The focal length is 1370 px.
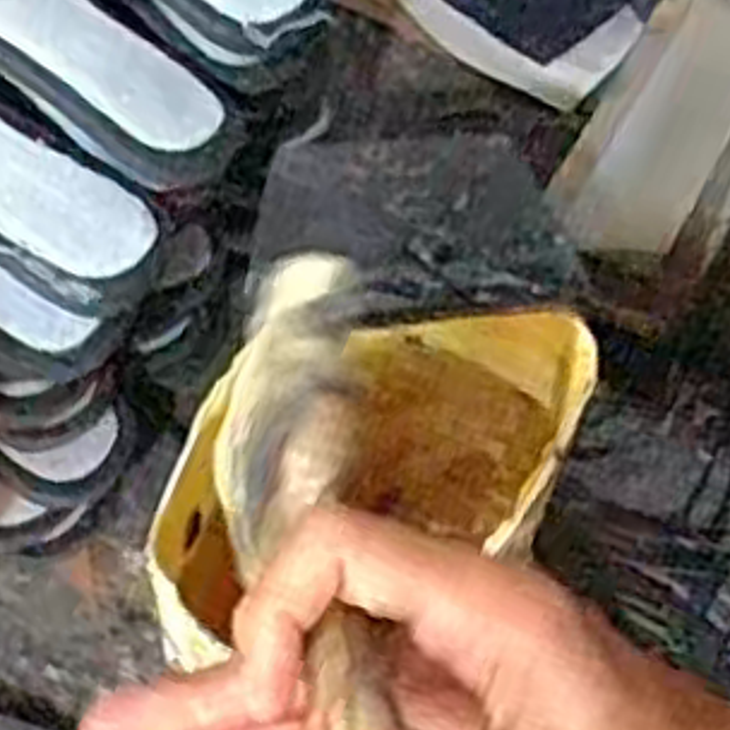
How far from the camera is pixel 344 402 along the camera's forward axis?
329 millimetres

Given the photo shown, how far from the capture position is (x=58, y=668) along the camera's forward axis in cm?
60.5

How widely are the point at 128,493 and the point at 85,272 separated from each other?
5.18 inches

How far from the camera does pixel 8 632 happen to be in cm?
61.4

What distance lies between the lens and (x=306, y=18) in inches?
24.78

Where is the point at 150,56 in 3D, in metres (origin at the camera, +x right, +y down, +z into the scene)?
(-0.096, -0.137, 0.612)

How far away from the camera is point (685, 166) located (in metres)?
0.729

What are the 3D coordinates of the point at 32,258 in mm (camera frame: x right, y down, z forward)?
(-136, -44, 552)

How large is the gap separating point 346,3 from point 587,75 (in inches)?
5.71

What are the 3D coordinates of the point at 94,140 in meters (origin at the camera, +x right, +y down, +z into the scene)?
(-0.117, -0.097, 0.589)

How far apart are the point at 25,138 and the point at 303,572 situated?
1.138 feet

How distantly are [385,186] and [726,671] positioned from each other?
0.851ft

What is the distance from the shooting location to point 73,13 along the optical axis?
62.2 cm

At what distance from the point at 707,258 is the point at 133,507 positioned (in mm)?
310

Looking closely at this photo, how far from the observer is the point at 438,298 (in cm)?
54.8

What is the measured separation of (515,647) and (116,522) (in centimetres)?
37.1

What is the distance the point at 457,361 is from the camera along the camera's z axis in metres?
0.632

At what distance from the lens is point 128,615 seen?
61.6 cm
